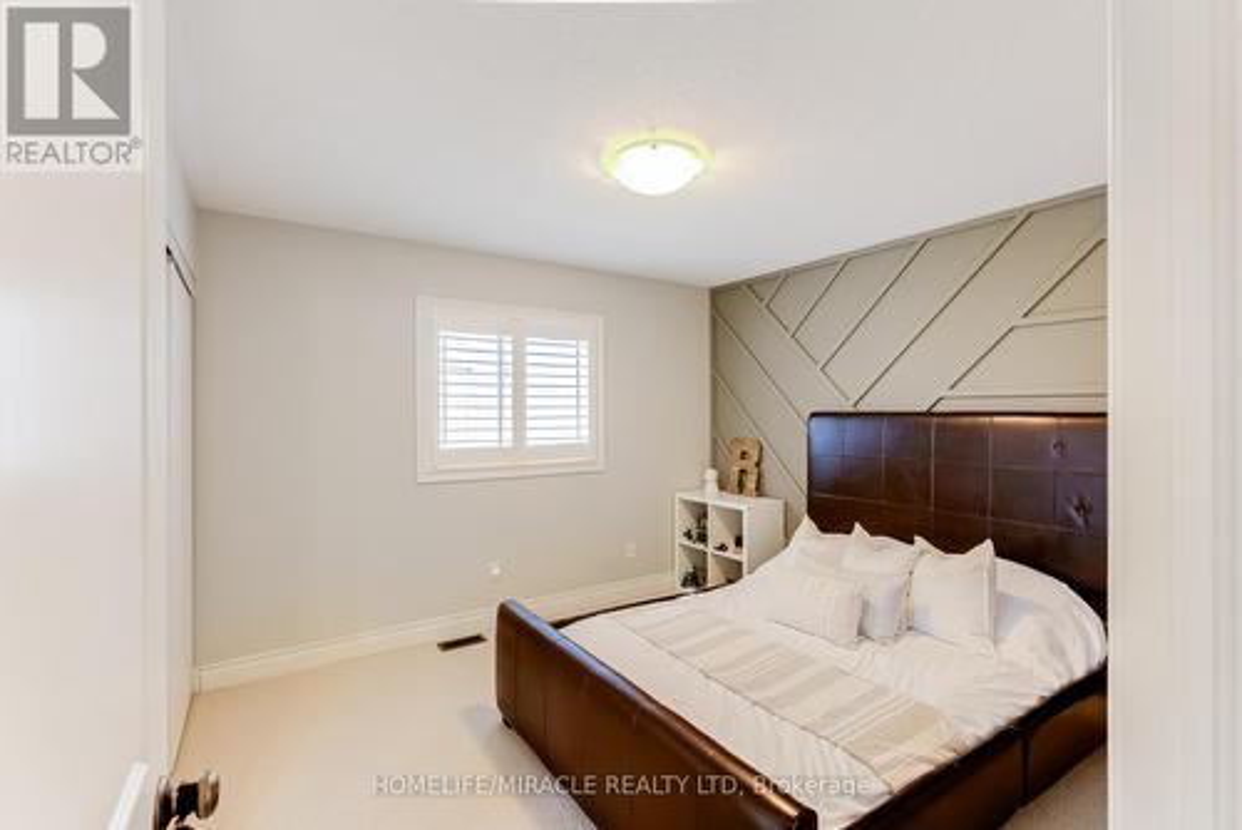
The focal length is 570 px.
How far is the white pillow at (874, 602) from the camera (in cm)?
246.9
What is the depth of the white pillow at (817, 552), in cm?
292.2
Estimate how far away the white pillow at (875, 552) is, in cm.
278.7
